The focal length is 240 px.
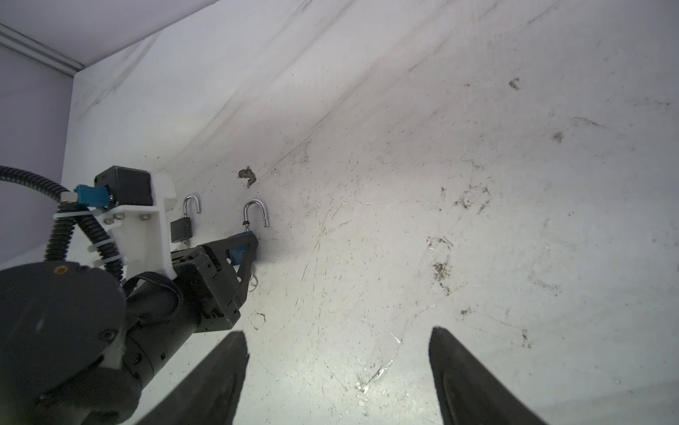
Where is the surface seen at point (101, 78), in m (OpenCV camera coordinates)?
(-0.491, -0.250, 0.499)

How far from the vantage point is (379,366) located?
22.8cm

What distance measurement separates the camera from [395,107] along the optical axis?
0.821ft

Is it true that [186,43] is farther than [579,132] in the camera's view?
Yes

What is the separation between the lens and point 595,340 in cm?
17.4

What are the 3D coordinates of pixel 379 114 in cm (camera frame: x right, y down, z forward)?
(4.7, -9.2, 25.6)

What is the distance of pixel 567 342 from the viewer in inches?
7.08

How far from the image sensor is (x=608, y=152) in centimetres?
18.3

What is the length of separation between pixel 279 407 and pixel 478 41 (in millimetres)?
407

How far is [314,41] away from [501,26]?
20.0 centimetres

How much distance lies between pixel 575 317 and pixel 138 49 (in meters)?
0.72

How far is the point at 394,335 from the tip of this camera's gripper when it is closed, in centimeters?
15.8

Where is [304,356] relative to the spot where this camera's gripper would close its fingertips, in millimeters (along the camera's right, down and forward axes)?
(-32, 102, 164)

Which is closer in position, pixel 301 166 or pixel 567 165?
pixel 567 165

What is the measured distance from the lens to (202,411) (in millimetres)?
67

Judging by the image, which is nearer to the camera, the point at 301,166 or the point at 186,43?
the point at 301,166

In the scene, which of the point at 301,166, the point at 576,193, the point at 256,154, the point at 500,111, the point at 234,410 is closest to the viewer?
the point at 234,410

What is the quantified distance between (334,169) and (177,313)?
18.9 centimetres

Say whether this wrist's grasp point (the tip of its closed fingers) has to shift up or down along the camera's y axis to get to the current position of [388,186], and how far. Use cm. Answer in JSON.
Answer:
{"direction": "up", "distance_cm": 6.9}

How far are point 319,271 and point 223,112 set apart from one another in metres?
0.26

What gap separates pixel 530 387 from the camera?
18.5cm

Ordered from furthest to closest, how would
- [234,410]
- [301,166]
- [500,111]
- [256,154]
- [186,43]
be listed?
[186,43] → [256,154] → [301,166] → [500,111] → [234,410]

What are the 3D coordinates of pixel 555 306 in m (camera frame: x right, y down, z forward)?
(0.171, 0.073, 0.185)

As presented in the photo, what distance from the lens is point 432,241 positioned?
223mm

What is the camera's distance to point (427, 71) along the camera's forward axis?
0.24 meters

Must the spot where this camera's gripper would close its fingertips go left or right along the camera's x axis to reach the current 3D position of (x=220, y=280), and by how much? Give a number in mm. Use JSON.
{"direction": "left", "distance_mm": 98}

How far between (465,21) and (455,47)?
25mm
